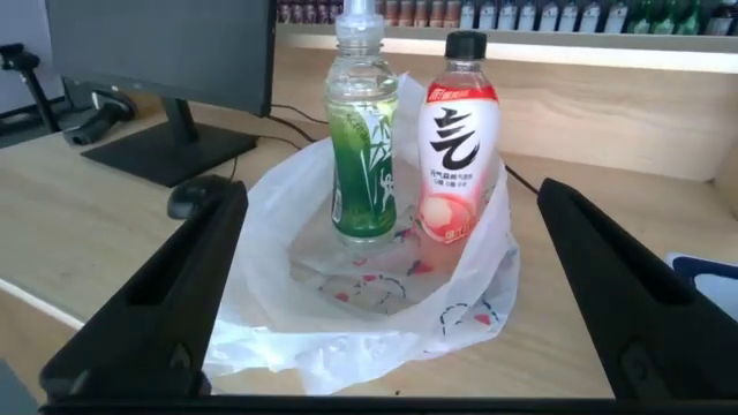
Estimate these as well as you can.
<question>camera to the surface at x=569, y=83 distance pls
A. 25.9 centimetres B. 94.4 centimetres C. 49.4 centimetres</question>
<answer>C. 49.4 centimetres</answer>
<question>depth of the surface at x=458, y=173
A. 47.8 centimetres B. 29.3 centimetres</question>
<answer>B. 29.3 centimetres</answer>
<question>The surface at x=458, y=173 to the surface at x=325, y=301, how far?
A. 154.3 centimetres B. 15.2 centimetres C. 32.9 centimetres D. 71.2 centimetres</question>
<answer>B. 15.2 centimetres</answer>
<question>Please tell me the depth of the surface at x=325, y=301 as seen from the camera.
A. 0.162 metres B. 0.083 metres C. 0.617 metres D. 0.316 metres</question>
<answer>D. 0.316 metres</answer>
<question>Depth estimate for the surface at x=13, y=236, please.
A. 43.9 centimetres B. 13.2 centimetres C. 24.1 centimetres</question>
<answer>A. 43.9 centimetres</answer>
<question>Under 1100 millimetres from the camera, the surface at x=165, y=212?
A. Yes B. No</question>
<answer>A. Yes</answer>
